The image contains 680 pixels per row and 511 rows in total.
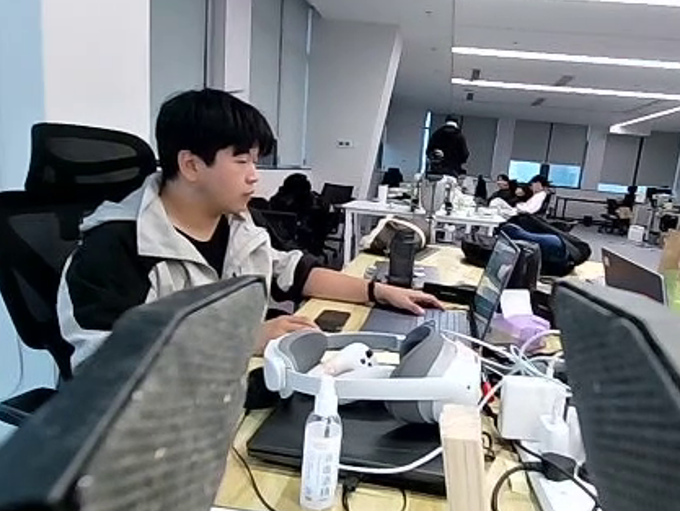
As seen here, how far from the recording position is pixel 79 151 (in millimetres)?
1252

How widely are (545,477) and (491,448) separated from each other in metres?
0.100

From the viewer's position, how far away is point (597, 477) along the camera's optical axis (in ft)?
0.240

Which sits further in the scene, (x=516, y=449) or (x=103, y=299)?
(x=103, y=299)

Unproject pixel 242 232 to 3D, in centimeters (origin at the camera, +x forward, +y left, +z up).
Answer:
(125.7, 23.4, 5.5)

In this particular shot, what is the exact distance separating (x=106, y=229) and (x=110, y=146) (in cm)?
39.1

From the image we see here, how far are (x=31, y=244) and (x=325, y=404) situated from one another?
2.939 ft

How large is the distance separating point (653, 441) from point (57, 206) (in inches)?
52.67

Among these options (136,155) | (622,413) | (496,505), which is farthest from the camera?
(136,155)

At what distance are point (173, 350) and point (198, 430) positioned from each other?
0.57 inches

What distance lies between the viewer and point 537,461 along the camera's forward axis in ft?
1.863

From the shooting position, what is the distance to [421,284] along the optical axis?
5.172ft

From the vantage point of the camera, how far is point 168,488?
0.227ft

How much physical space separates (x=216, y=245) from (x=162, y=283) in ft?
0.642

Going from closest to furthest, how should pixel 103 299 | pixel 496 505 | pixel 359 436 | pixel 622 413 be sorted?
pixel 622 413 → pixel 496 505 → pixel 359 436 → pixel 103 299

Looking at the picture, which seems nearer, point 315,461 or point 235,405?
point 235,405

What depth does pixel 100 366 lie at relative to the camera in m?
0.068

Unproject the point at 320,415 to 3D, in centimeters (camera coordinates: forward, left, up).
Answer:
(51.8, 2.0, -16.8)

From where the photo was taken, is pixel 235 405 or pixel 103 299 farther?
pixel 103 299

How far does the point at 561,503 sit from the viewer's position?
1.622 ft

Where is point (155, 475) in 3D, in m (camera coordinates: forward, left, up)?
(0.067, 0.023, -0.028)

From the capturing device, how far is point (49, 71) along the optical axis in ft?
4.710

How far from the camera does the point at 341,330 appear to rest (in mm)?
1114
